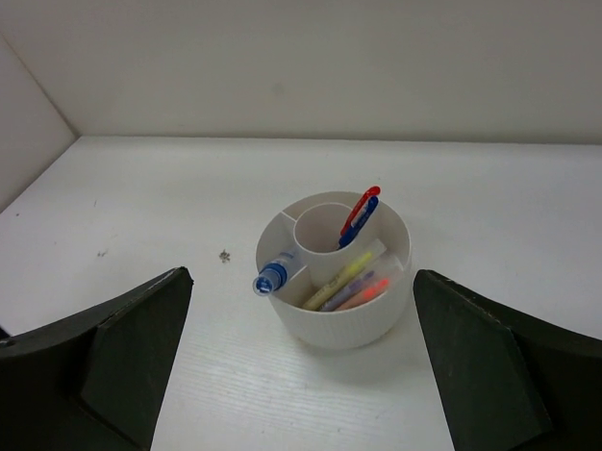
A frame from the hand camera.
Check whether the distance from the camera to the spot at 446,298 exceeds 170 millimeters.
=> No
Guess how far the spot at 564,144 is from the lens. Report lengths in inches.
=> 20.5
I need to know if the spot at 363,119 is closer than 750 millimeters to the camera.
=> Yes
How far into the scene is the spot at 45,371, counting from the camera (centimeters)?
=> 6.8
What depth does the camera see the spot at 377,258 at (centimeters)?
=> 32.7
